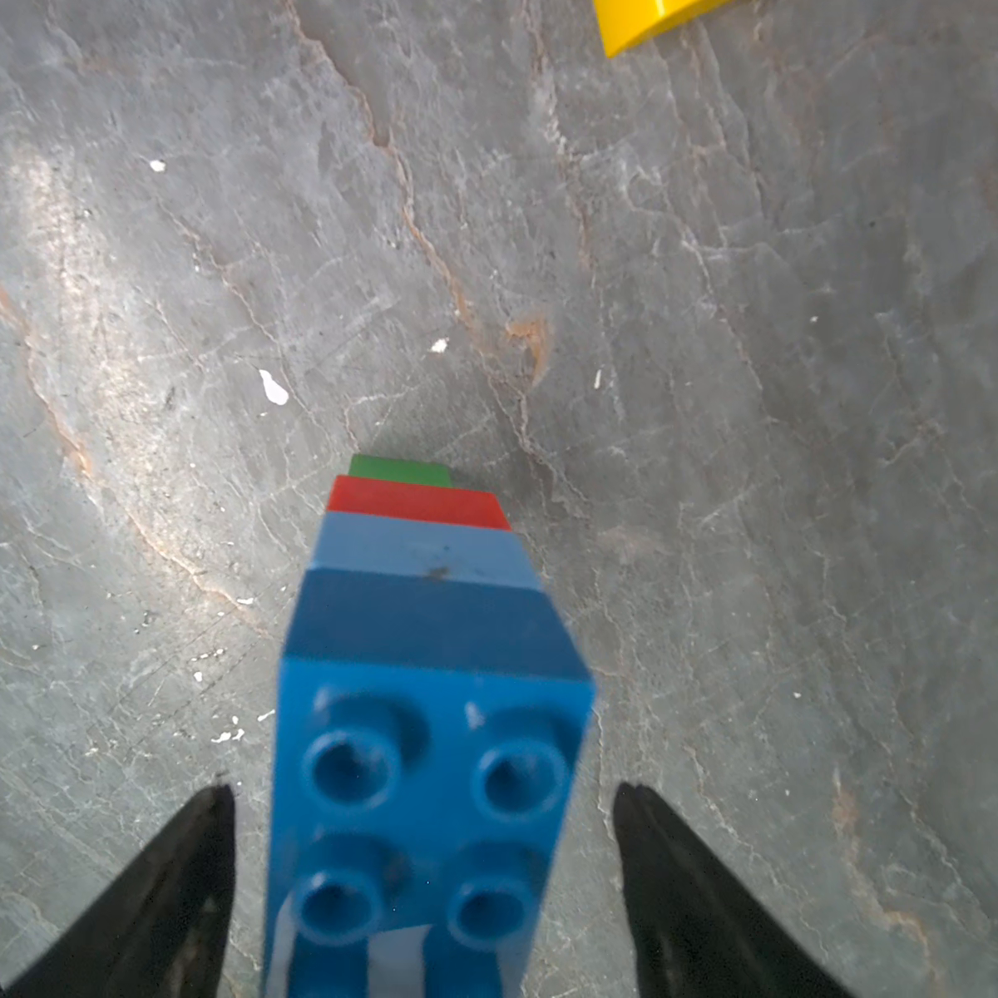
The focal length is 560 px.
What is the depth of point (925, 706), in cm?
23.1
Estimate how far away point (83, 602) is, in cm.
19.5
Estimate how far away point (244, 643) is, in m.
0.203
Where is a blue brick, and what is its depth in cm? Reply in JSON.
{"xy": [434, 698], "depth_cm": 5.5}
